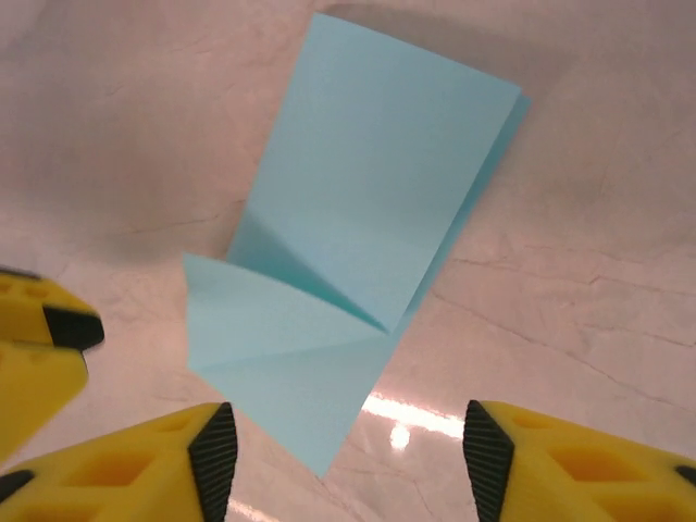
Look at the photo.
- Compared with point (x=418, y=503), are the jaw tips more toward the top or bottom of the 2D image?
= Top.
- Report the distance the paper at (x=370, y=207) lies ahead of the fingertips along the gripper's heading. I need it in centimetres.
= 10.5
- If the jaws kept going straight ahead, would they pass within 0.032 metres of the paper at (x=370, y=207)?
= Yes.
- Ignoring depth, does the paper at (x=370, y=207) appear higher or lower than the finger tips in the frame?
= Higher.
